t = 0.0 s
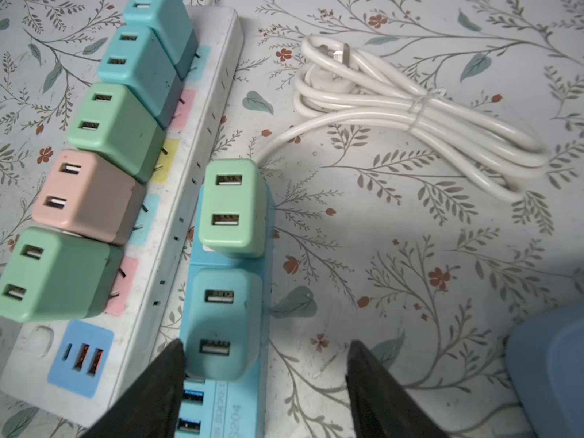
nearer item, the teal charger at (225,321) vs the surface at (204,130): The teal charger at (225,321)
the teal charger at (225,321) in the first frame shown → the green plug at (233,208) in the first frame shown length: 4.5 cm
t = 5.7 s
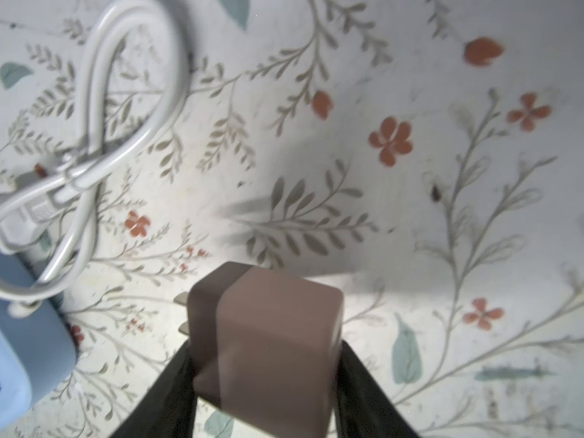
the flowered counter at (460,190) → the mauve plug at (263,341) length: 9.3 cm
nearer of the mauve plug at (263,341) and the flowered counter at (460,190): The mauve plug
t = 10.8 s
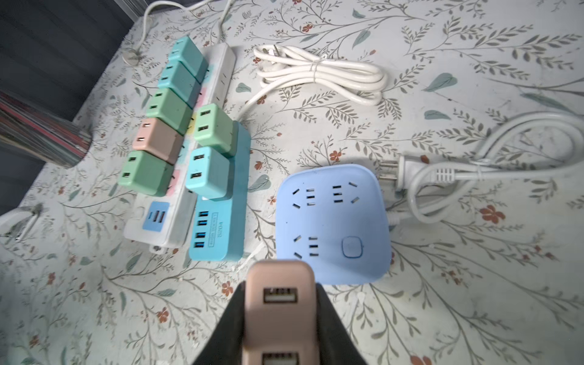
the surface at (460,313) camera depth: 15.5 cm
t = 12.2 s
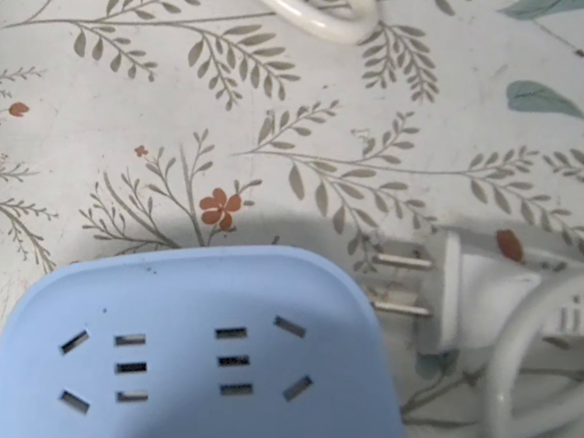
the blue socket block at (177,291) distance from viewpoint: 13.8 cm
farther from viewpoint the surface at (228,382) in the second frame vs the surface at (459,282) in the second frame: The surface at (459,282) in the second frame
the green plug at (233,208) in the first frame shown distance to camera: 10.9 cm
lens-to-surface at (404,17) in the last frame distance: 21.1 cm
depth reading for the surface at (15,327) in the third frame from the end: 11.9 cm
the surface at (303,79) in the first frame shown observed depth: 19.9 cm
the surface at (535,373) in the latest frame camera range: 17.4 cm
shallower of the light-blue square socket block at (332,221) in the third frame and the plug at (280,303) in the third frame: The plug
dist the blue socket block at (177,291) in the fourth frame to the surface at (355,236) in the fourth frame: 6.5 cm
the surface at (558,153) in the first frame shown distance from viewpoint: 19.4 cm
